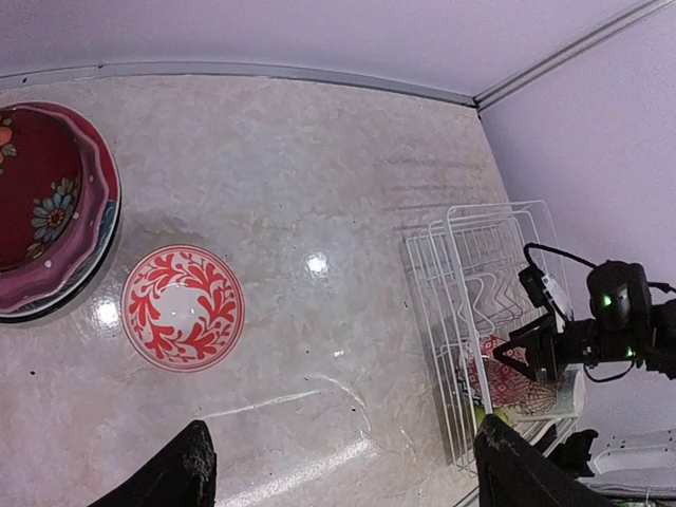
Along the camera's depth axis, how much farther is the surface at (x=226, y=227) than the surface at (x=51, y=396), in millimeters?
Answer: 140 millimetres
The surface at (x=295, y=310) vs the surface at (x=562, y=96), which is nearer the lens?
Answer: the surface at (x=295, y=310)
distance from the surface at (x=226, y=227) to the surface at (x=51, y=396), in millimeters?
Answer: 265 millimetres
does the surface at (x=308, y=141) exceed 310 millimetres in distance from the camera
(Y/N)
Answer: Y
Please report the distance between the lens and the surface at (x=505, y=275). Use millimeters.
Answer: 672 millimetres
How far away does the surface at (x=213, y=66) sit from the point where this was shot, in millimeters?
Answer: 445 millimetres
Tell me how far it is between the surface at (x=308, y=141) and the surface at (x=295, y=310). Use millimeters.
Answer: 229 millimetres
